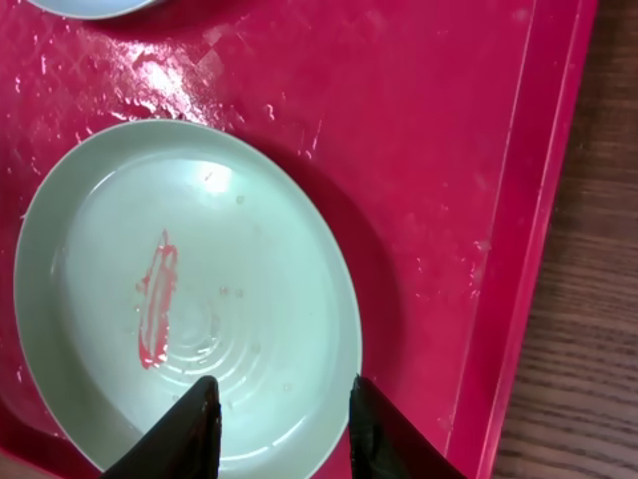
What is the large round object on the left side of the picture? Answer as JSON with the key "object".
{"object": "plate"}
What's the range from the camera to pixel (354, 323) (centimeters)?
18.0
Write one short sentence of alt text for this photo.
A pale plate with a red smear sits in a bright pinkish-red tray on a wooden surface, with two black gripper fingers at the bottom edge.
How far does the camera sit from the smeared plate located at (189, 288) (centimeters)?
20.8
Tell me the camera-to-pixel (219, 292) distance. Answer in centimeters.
20.4
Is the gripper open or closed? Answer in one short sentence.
The gripper is open, with a clear gap between its two fingers.
